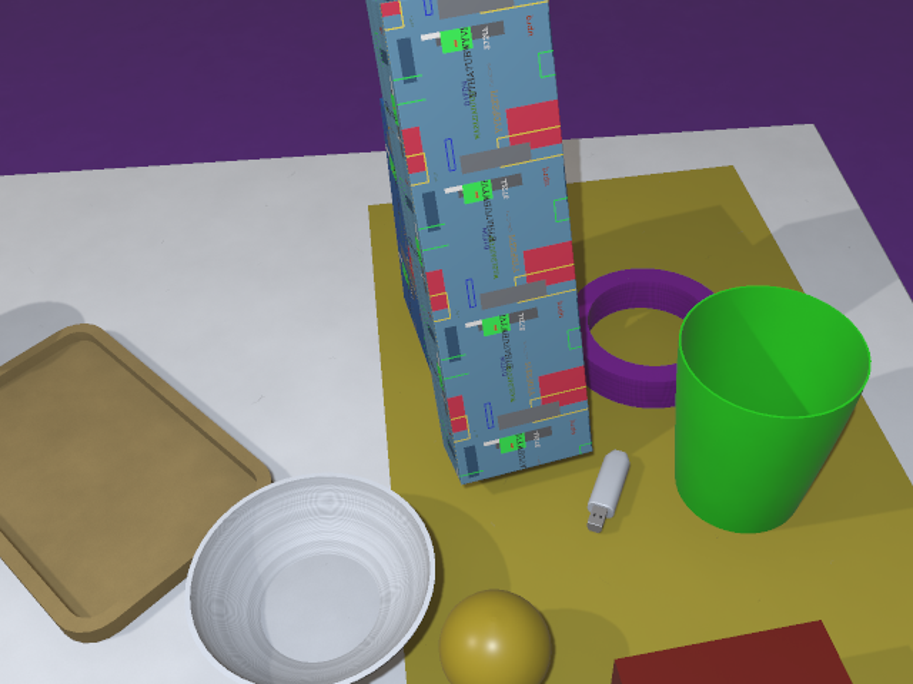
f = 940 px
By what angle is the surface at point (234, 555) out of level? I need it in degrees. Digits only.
47
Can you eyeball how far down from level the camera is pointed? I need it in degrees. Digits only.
45
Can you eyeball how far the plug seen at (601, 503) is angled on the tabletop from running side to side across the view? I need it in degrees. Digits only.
68
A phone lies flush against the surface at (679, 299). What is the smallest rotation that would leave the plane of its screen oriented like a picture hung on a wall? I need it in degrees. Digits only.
0
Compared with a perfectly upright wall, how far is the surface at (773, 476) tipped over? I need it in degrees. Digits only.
6
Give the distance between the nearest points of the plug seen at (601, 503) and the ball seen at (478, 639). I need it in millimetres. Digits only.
69
